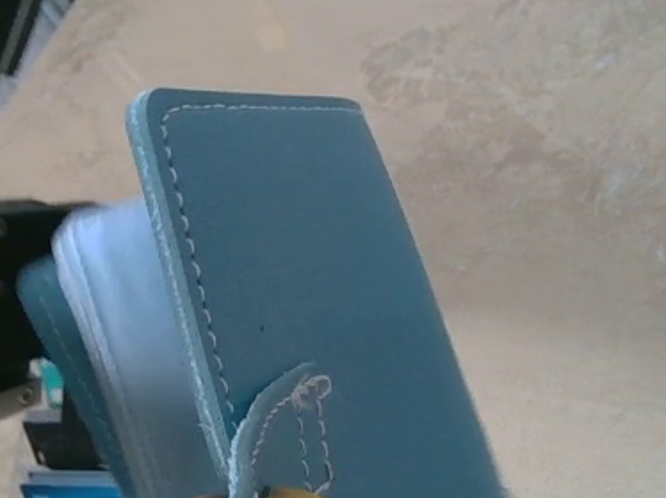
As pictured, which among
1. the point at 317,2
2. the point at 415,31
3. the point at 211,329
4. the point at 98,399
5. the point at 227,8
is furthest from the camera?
the point at 227,8

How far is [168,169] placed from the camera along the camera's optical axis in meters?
0.104

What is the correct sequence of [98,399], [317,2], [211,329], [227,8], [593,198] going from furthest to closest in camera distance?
[227,8]
[317,2]
[593,198]
[98,399]
[211,329]

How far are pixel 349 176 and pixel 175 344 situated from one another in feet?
0.152

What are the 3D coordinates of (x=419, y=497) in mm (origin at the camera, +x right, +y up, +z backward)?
(15, -45, -128)

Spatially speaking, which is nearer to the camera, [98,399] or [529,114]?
[98,399]

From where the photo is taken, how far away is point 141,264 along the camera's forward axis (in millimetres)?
121

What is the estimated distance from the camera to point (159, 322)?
120 millimetres

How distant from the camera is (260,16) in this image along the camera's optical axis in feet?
2.183

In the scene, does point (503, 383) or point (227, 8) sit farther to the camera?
point (227, 8)

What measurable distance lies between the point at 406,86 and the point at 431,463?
43.6 cm

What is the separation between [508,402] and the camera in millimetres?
377

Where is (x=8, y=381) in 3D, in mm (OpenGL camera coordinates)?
(-86, -35, -175)

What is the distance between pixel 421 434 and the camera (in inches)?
5.22

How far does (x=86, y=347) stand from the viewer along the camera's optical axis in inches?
5.07

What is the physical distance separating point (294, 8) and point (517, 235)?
338 millimetres

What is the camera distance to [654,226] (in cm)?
40.3

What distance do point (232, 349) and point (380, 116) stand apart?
443mm

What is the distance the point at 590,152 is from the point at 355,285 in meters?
0.354

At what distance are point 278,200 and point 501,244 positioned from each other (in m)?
0.329

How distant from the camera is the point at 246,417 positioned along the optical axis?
0.329 feet

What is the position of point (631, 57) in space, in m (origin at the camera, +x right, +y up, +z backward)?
(0.187, 0.121, -0.473)

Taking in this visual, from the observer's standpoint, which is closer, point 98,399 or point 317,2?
point 98,399
